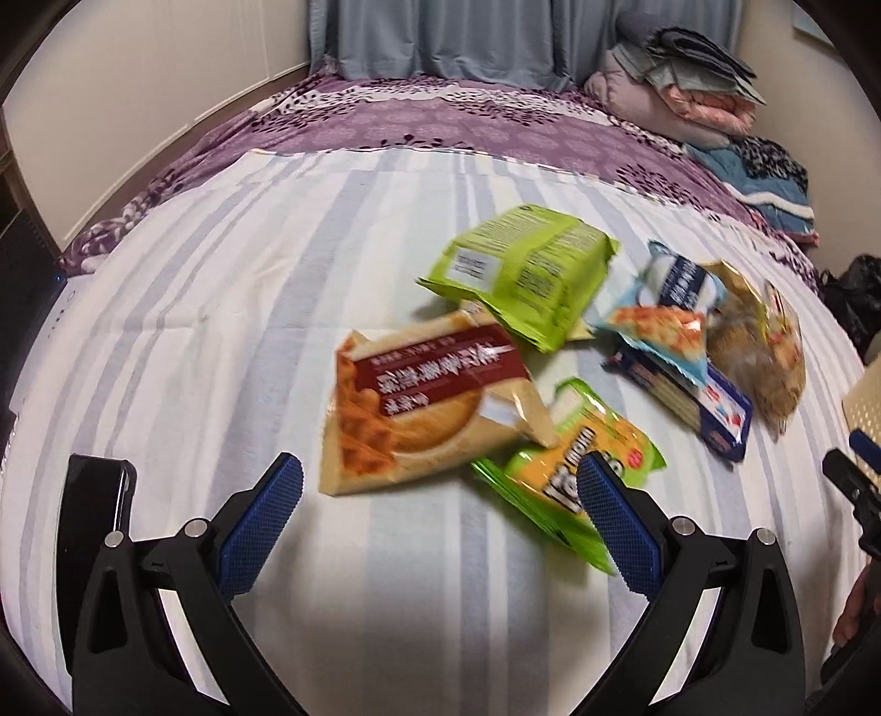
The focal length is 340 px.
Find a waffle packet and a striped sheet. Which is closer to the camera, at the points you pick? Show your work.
Waffle packet: pixel (439, 394), depth ≈ 13.7 cm
Striped sheet: pixel (423, 597), depth ≈ 11.6 cm
Comparison: 11.6 < 13.7
Closer: striped sheet
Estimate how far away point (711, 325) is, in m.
0.184
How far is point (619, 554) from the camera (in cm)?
7.2
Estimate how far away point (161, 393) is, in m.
0.159
